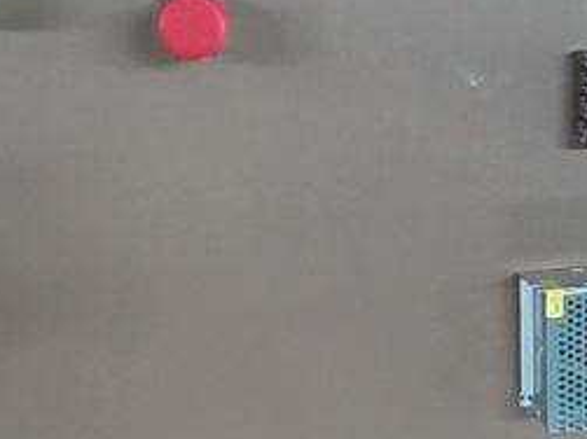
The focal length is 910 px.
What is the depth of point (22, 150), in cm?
59.2
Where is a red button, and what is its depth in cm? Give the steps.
Position in the image: (190, 17)
Edges: (157, 25), (225, 25)
Span in pixels = 225 - 157 = 68 px
Actual span ≈ 3.8 cm
Depth = focal length * actual span / span in pixels = 910 * 3.8 / 68 = 50.9 cm
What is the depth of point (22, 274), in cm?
60.7
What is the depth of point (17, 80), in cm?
58.5
